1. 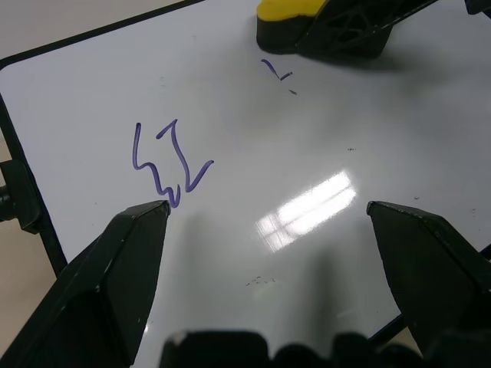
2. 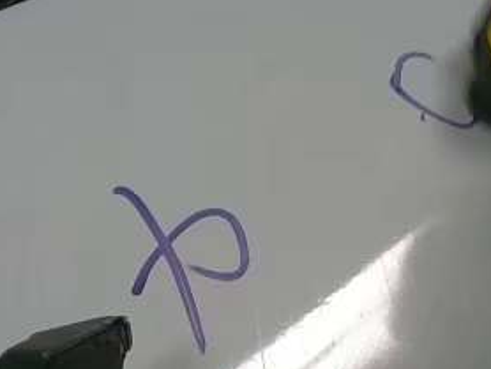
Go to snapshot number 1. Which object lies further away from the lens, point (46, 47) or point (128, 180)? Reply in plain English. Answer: Point (46, 47) is the farther one.
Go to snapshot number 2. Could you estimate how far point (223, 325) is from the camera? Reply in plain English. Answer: Roughly 139 mm from the viewpoint.
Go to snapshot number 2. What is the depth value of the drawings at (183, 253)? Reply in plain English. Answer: The drawings at (183, 253) sits about 147 mm away.
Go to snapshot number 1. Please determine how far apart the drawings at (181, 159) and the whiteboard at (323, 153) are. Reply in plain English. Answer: Around 68 mm.
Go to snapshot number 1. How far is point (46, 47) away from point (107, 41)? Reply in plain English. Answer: ~32 mm
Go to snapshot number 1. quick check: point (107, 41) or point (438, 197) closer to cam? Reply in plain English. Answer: That would be point (438, 197).
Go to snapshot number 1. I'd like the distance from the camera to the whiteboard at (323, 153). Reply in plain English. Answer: Its depth is about 148 mm.
